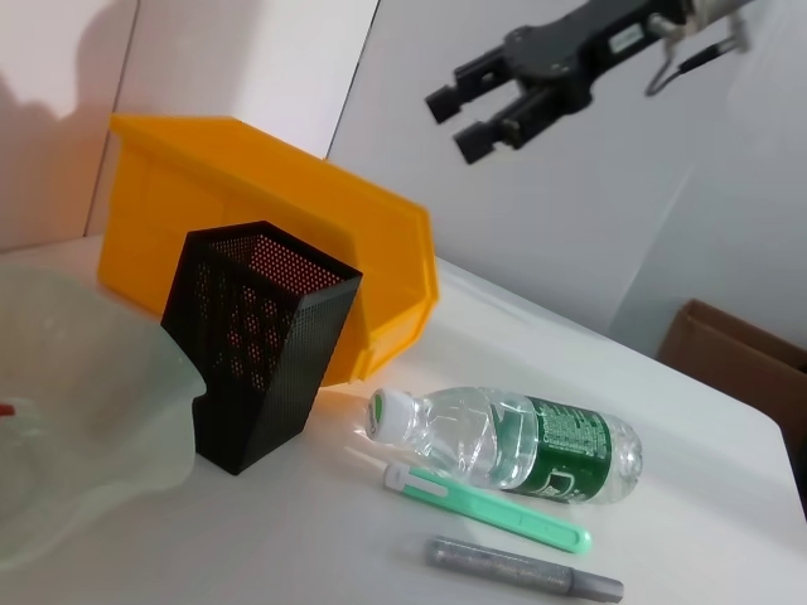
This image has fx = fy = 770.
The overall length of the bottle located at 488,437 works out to 17.9 centimetres.
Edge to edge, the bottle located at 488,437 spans 5.8 centimetres.
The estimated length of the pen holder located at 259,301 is 13.0 centimetres.
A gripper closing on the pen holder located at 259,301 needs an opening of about 9.3 centimetres.
